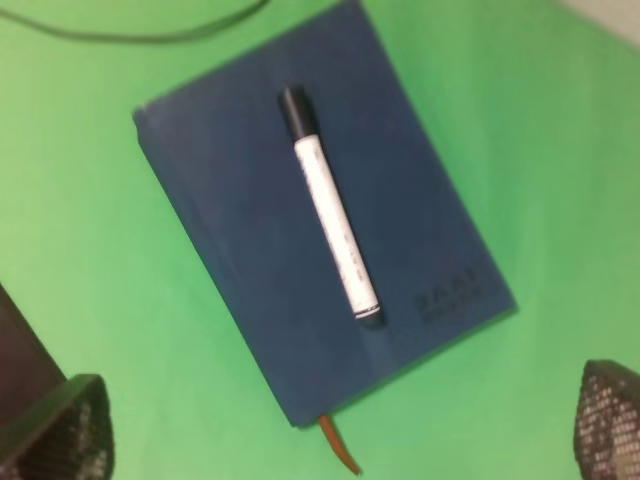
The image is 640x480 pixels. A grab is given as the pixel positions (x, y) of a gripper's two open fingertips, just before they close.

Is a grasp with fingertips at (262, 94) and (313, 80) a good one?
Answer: No

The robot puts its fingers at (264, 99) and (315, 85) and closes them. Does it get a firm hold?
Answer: No

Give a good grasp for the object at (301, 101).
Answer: [[298, 213], [355, 194]]

